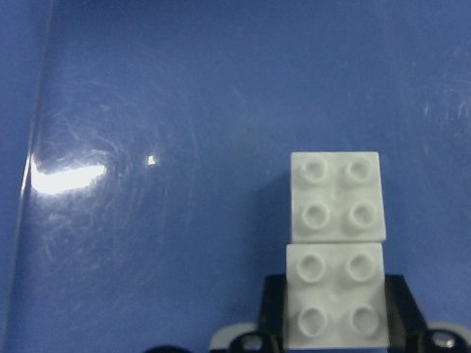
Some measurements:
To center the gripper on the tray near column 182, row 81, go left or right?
left
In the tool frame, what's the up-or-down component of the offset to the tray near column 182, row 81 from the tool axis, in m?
0.079 up
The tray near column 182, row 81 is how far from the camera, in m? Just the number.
0.194
